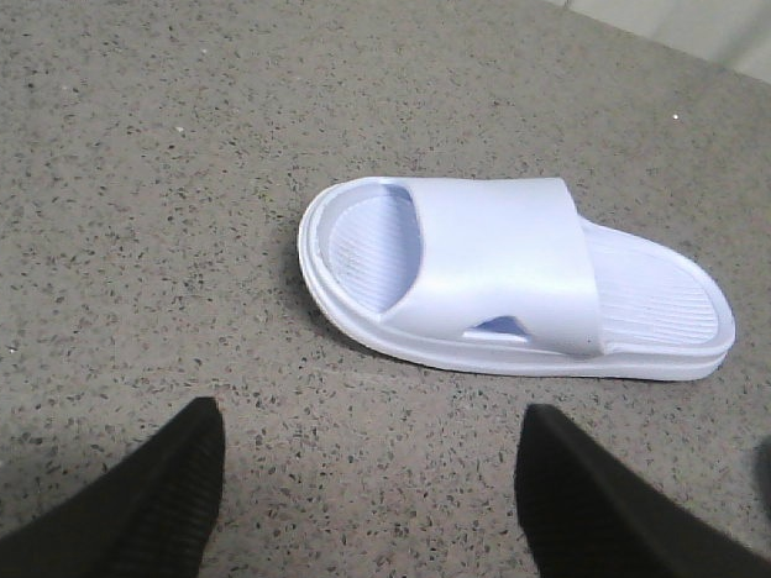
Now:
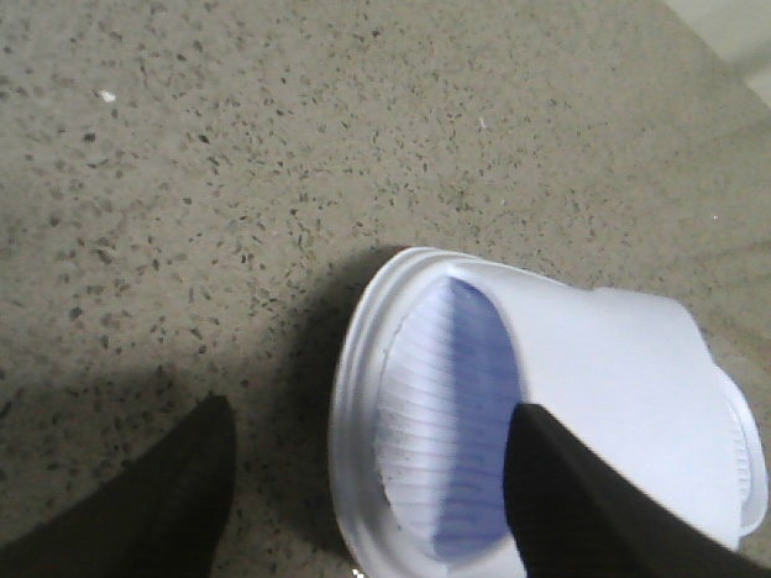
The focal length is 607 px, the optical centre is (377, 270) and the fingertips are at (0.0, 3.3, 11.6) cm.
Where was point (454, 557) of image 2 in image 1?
[385, 309]
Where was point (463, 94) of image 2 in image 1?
[412, 106]
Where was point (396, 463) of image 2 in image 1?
[347, 272]
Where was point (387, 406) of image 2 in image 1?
[336, 243]
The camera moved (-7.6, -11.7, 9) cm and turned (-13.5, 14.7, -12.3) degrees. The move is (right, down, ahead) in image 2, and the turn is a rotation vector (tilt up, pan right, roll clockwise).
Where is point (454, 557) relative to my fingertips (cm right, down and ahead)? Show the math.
Match in image 1: (385, 309)
Lens distortion: small
Without the rotation = (385, 309) rotated by (13.5, -14.7, 12.3) degrees = (233, 148)
Shift in y = 148 - 557 = -409 px
Pixels from centre = 148 - 270 = -122 px
Depth = (focal length * move down - pixels from centre * move ahead) / shift = (607 * (-11.7) - (-122) * 9) / (-409) = (-7101.9 - (-1098)) / (-409) = -6003.9 / (-409) = 14.7 cm
Right of the camera = (x - centre x) * depth / focal length = (454 - 377) * 14.7 / 607 = 1.9 cm
Down from the camera = (y - centre y) * depth / focal length = (557 - 270) * 14.7 / 607 = 7.0 cm
From the fingertips = (right, down, depth) - fingertips = (1.9, 7.0, 14.7) - (0.0, 3.3, 11.6) = (1.9, 3.7, 3.1) cm
Would closing now pinch that exact spot? no
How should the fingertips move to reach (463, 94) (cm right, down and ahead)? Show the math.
Match in image 1: (412, 106)
Lens distortion: small
Without the rotation = (412, 106) rotated by (13.5, -14.7, 12.3) degrees = (306, -68)
Shift in y = -68 - 94 = -162 px
Pixels from centre = -68 - 270 = -338 px
Depth = (focal length * move down - pixels from centre * move ahead) / shift = (607 * (-11.7) - (-338) * 9) / (-162) = (-7101.9 - (-3042)) / (-162) = -4059.9 / (-162) = 25.1 cm
Right of the camera = (x - centre x) * depth / focal length = (463 - 377) * 25.1 / 607 = 3.6 cm
Down from the camera = (y - centre y) * depth / focal length = (94 - 270) * 25.1 / 607 = -7.3 cm
From the fingertips = (right, down, depth) - fingertips = (3.6, -7.3, 25.1) - (0.0, 3.3, 11.6) = (3.6, -10.6, 13.5) cm
Would closing now pinch that exact spot? no
